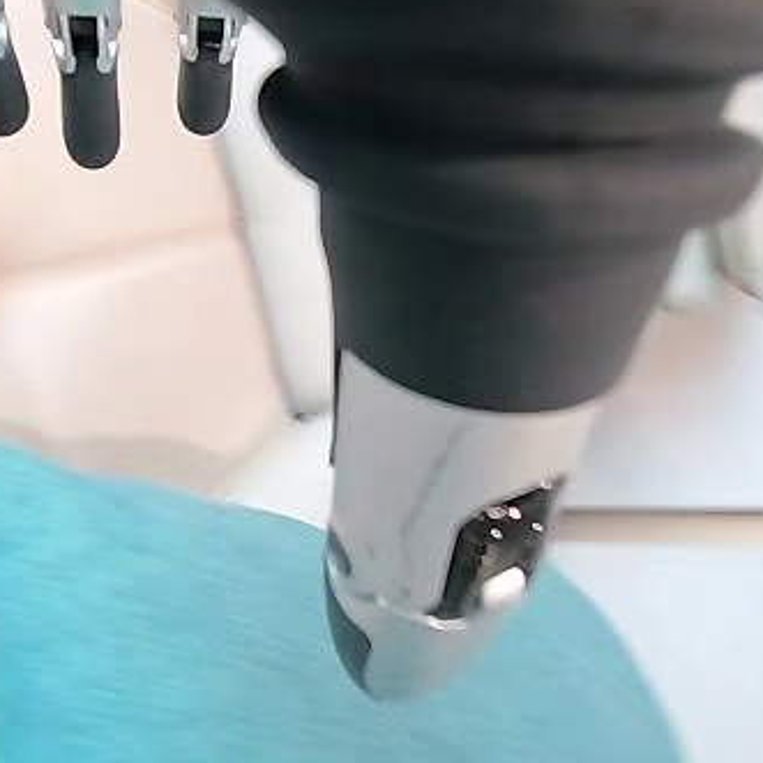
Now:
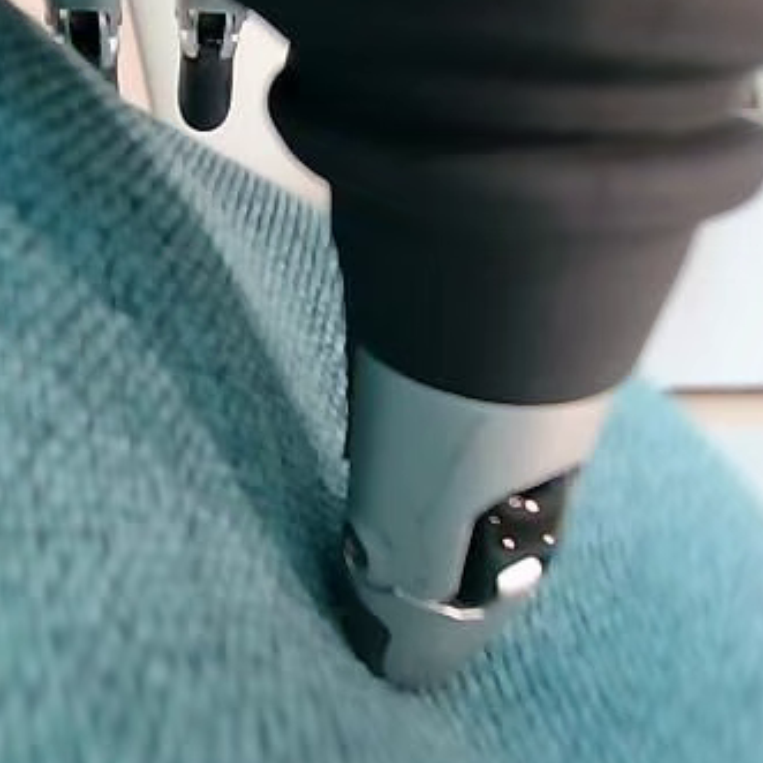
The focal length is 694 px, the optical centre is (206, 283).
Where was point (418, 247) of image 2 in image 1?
on the gripper
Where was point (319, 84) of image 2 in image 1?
on the gripper
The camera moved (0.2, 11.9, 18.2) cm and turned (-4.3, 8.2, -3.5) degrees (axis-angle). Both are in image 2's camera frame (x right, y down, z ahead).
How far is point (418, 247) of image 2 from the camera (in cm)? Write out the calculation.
In image 1: it moves with the camera, so can't triangulate
Estimated depth ≈ 5.8 cm
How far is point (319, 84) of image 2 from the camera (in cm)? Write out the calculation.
In image 1: it moves with the camera, so can't triangulate
Estimated depth ≈ 6.2 cm
